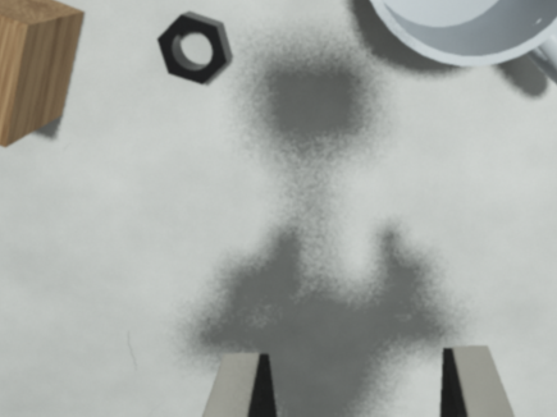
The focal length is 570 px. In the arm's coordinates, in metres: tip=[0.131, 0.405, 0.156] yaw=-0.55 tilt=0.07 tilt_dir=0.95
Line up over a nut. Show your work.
Nut: pixel (178, 56)
Going straight down, the gripper lands at: (353, 159)
Gap right in the picture: about -0.072 m
Gap up in the picture: about 0.053 m
Picture right, in the arm's axes = (cos(yaw), sin(yaw)) = (cos(-0.55), sin(-0.55)) = (0.853, -0.523)
Picture up, in the arm's axes = (-sin(yaw), cos(yaw)) = (0.523, 0.853)
Move = gap right * picture right + gap up * picture up = -0.072 * (0.853, -0.523) + 0.053 * (0.523, 0.853) = (-0.034, 0.083) m
Target = tip + move = (0.131, 0.405) + (-0.034, 0.083) = (0.097, 0.488) m
Length of the move = sqrt((-0.034)^2 + 0.083^2) = 0.090 m
Lined up before moving (within 0.02 m)? 0.090 >= 0.02, so no
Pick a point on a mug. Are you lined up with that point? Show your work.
Mug: pixel (487, 9)
Going straight down, the gripper lands at: (353, 159)
Gap right in the picture: about 0.059 m
Gap up in the picture: about 0.068 m
Picture right, in the arm's axes = (cos(yaw), sin(yaw)) = (cos(-0.55), sin(-0.55)) = (0.853, -0.523)
Picture up, in the arm's axes = (-sin(yaw), cos(yaw)) = (0.523, 0.853)
Move = gap right * picture right + gap up * picture up = 0.059 * (0.853, -0.523) + 0.068 * (0.523, 0.853) = (0.086, 0.027) m
Target = tip + move = (0.131, 0.405) + (0.086, 0.027) = (0.217, 0.432) m
Length of the move = sqrt(0.086^2 + 0.027^2) = 0.090 m
Lined up (within 0.02 m)? 0.090 >= 0.02, so no
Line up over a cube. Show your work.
Cube: pixel (8, 56)
Going straight down, the gripper lands at: (353, 159)
Gap right in the picture: about -0.120 m
Gap up in the picture: about 0.061 m
Picture right, in the arm's axes = (cos(yaw), sin(yaw)) = (cos(-0.55), sin(-0.55)) = (0.853, -0.523)
Picture up, in the arm's axes = (-sin(yaw), cos(yaw)) = (0.523, 0.853)
Move = gap right * picture right + gap up * picture up = -0.120 * (0.853, -0.523) + 0.061 * (0.523, 0.853) = (-0.070, 0.115) m
Target = tip + move = (0.131, 0.405) + (-0.070, 0.115) = (0.061, 0.520) m
Length of the move = sqrt((-0.070)^2 + 0.115^2) = 0.135 m
Lined up before moving (within 0.02 m)? 0.135 >= 0.02, so no
